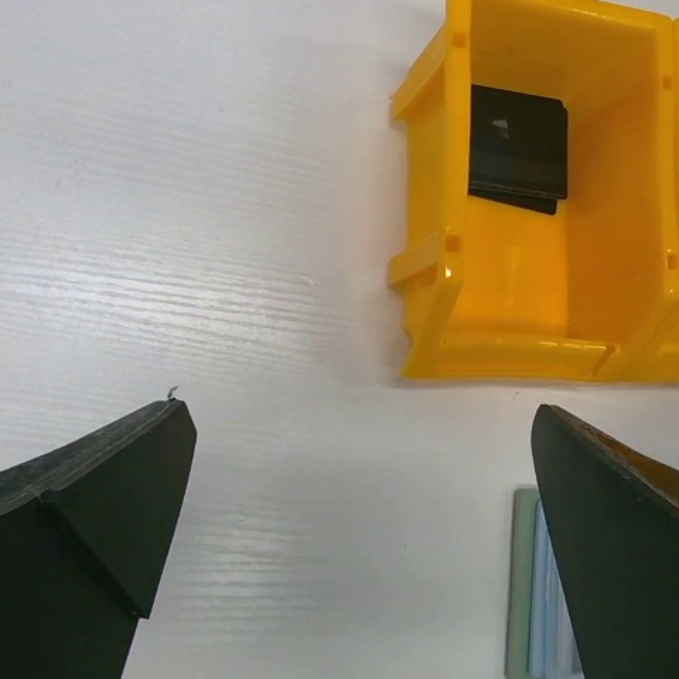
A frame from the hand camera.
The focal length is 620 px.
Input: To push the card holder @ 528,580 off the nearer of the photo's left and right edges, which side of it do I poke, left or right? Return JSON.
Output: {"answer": "left"}
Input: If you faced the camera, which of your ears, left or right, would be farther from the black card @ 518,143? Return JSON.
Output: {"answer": "right"}
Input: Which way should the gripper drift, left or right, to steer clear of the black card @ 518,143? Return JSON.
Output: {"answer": "left"}
